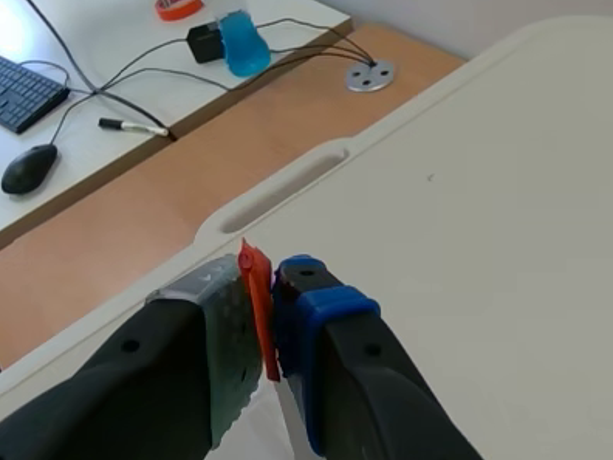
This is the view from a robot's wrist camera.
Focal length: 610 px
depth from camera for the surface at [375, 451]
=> Roughly 7.0 cm.
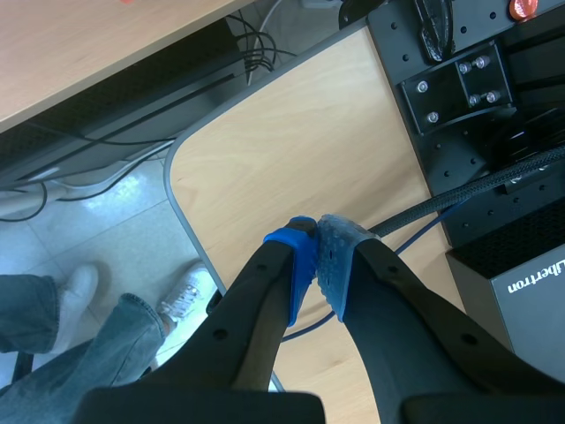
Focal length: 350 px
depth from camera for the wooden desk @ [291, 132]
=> Roughly 33.9 cm.
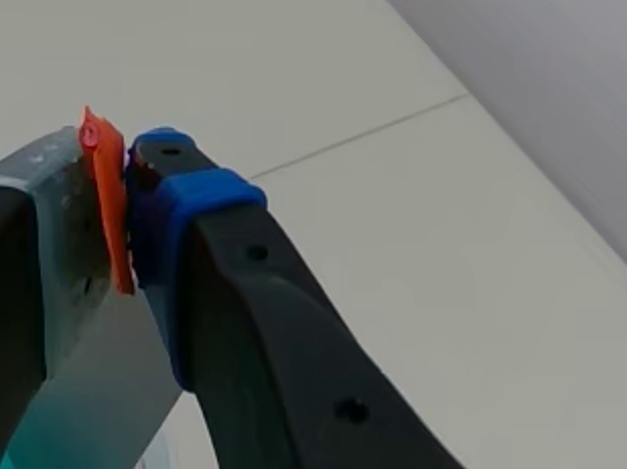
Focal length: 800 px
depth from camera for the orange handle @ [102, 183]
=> Roughly 11.7 cm.
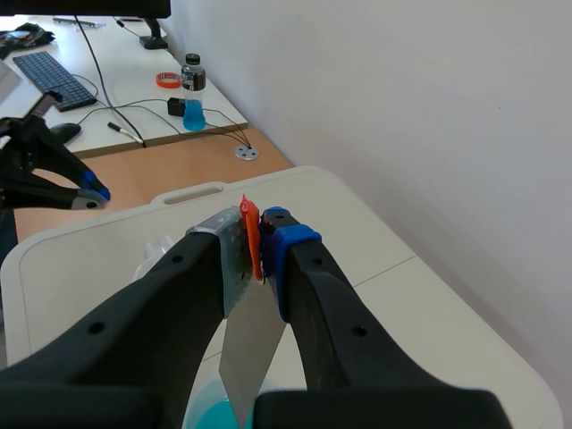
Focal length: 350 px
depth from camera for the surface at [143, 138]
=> Roughly 100.7 cm.
